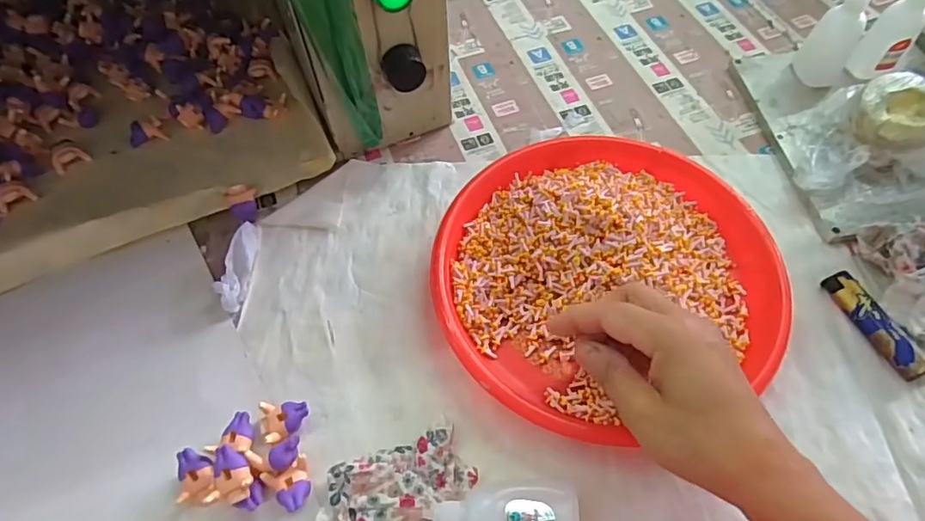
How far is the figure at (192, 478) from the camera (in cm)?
32.0
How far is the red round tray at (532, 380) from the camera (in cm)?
37.8
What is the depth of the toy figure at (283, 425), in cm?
33.5
